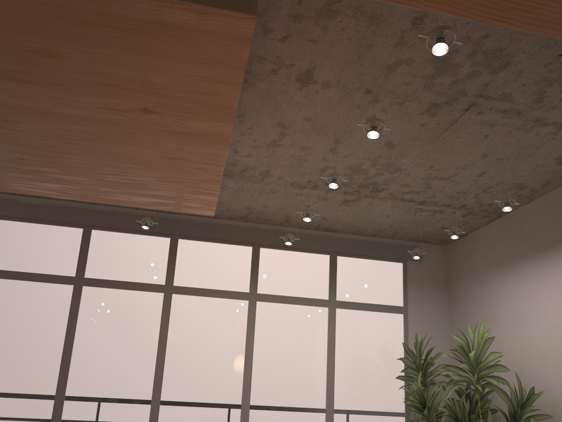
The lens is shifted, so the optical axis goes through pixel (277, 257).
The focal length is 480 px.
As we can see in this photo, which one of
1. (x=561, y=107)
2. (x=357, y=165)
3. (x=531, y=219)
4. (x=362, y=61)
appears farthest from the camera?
(x=531, y=219)

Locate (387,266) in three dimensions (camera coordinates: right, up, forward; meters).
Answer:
(1.46, -0.11, 6.43)

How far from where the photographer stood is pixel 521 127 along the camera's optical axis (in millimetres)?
3736

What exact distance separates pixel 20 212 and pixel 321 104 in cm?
395

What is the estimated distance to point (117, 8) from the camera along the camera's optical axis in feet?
5.64

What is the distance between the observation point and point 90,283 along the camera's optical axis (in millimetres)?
5629

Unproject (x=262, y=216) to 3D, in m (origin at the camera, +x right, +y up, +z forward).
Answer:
(-0.19, 0.51, 5.95)

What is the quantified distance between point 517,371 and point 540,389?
0.36 meters

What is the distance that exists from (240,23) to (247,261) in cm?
441

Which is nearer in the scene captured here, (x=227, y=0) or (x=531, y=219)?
(x=227, y=0)

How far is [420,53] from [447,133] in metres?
1.04

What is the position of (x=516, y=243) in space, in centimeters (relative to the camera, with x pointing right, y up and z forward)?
(259, 16, 525)

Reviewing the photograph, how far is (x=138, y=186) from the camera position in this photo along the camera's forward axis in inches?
129

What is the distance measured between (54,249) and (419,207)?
422 centimetres

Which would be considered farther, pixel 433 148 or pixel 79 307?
pixel 79 307

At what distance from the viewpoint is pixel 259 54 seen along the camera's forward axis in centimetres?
308

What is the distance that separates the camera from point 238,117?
12.5ft

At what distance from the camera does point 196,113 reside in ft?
7.72

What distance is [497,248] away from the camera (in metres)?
5.57

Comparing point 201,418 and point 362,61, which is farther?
point 201,418

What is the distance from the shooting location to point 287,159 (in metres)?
4.45

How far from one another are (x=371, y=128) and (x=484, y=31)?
0.82 m

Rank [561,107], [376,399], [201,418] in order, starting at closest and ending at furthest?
[561,107]
[201,418]
[376,399]
